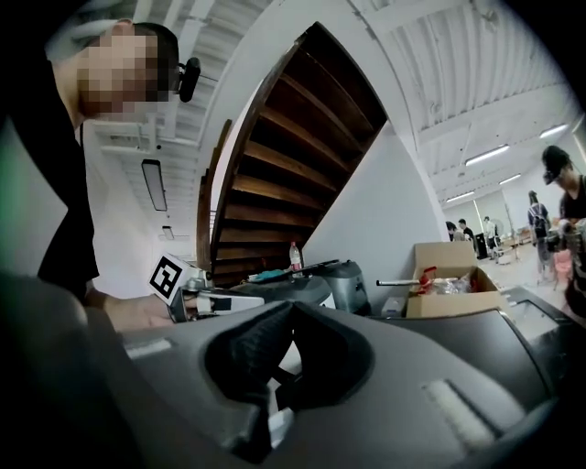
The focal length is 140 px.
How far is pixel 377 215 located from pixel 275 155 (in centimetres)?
122.4

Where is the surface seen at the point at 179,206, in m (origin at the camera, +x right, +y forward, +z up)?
(-2.407, 2.384, 0.579)

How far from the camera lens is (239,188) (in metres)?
1.04

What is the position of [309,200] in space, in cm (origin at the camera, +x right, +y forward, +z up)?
(19.6, 161.3, 40.6)

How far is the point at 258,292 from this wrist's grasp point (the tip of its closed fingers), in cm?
57.3

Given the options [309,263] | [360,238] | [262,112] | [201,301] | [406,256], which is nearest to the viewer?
[201,301]

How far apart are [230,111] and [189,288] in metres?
1.33

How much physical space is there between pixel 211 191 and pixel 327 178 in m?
1.32

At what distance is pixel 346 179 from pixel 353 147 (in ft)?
1.28

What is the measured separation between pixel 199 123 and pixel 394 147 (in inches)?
79.27

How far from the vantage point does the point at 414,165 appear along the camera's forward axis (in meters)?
1.09

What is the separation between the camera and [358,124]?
1155mm

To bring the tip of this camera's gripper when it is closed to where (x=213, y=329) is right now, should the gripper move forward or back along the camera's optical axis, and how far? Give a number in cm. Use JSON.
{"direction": "back", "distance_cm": 4.8}

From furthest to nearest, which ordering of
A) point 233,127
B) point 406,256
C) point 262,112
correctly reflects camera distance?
point 406,256
point 233,127
point 262,112

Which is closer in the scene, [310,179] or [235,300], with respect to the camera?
[235,300]

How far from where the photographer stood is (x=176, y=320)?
0.15 meters

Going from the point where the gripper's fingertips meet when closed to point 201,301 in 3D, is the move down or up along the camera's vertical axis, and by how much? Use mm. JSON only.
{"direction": "down", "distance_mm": 49}

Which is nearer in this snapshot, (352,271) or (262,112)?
(262,112)

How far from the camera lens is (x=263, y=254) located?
1830mm

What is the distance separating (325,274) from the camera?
1152 millimetres

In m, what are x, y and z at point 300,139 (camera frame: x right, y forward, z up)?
(0.060, 1.017, 0.786)

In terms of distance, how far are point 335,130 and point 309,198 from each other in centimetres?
78.4

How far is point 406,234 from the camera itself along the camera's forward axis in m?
1.18

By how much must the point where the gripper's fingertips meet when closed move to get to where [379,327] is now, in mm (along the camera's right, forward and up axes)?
(54, -47, 2)

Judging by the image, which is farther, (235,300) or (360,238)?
(360,238)

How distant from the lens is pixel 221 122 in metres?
0.93

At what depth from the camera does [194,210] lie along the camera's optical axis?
8.926 feet
